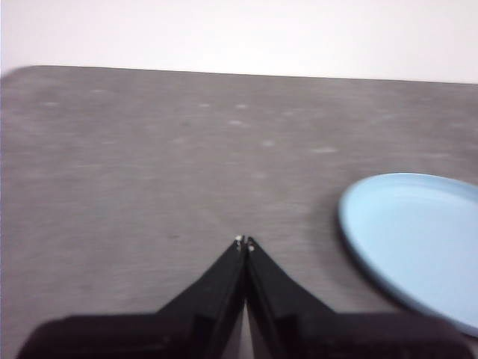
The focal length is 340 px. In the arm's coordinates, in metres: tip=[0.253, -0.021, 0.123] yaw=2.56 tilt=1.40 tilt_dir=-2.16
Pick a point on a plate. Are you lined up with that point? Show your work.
Plate: pixel (408, 224)
Where the gripper would land if lowered straight down: below the image
Gap right in the image ≈ 0.172 m
Gap up in the image ≈ 0.170 m
Image right, in the arm's axes = (cos(yaw), sin(yaw)) = (cos(2.56), sin(2.56)) = (-0.836, 0.549)
Image up, in the arm's axes = (-sin(yaw), cos(yaw)) = (-0.549, -0.836)
Move = gap right × image right + gap up × image up = 0.172 × (-0.836, 0.549) + 0.170 × (-0.549, -0.836) = (-0.237, -0.048) m
New position = tip + move = (0.253, -0.021) + (-0.237, -0.048) = (0.016, -0.069) m
Length of the move = √((-0.237)² + (-0.048)²) = 0.242 m
Lined up (within 0.02 m)? 0.242 ≥ 0.02, so no
